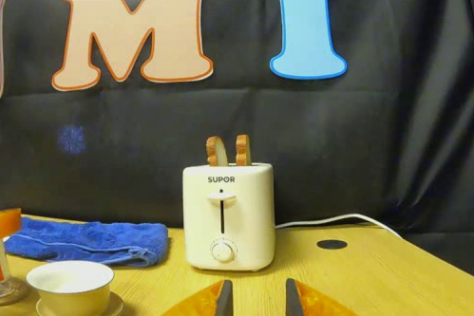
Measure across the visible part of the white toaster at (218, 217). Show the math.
Actual size ~ 12.4 cm
Endpoints: (183, 219), (272, 216)
Apparent size = sqrt((272 - 183)**2 + (219 - 216)**2) = 89 px
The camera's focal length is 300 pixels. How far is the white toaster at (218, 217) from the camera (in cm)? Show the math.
Distance from the camera = focal length * actual size / apparent size = 300 * 12.4 / 89 = 41.8 cm
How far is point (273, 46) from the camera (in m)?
0.602
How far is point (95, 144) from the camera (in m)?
0.595
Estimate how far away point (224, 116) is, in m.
0.611
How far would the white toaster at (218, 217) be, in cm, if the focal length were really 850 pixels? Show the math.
Distance from the camera = focal length * actual size / apparent size = 850 * 12.4 / 89 = 118.4 cm
